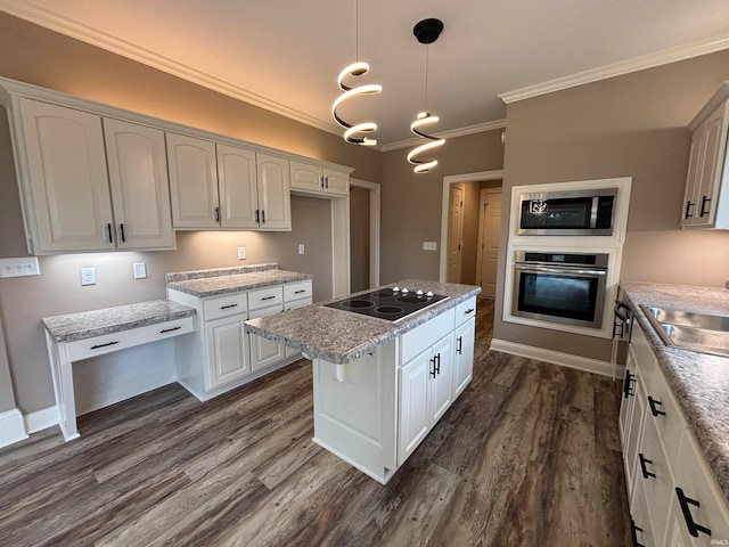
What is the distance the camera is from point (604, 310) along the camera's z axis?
2883 millimetres

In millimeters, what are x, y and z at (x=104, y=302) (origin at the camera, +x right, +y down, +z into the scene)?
(-2035, 227, 2375)

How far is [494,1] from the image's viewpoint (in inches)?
74.7

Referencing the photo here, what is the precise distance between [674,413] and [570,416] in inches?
63.1

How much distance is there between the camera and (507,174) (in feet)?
10.7

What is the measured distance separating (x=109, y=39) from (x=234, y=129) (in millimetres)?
1042

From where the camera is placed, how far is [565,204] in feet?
9.66

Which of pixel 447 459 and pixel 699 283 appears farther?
pixel 699 283

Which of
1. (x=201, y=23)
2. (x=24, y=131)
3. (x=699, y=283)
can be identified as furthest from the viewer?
(x=699, y=283)

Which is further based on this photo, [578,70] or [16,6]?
[578,70]

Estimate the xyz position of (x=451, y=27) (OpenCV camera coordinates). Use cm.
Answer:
(61, -173, 214)

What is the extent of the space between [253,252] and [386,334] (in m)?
2.37

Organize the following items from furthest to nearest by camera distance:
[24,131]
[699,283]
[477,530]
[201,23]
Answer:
[699,283] → [201,23] → [24,131] → [477,530]

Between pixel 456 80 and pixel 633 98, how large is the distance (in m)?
1.50

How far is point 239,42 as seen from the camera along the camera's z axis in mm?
2311

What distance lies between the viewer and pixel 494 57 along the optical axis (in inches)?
98.3

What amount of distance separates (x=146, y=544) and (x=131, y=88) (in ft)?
9.89

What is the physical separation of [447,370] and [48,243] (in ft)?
8.99

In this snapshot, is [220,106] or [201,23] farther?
[220,106]

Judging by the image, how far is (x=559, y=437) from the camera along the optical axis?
209 centimetres

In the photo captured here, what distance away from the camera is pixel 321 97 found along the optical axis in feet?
10.6

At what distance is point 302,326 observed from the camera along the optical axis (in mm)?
1527

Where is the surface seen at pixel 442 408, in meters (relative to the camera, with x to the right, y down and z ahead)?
(0.57, 0.99, 2.22)
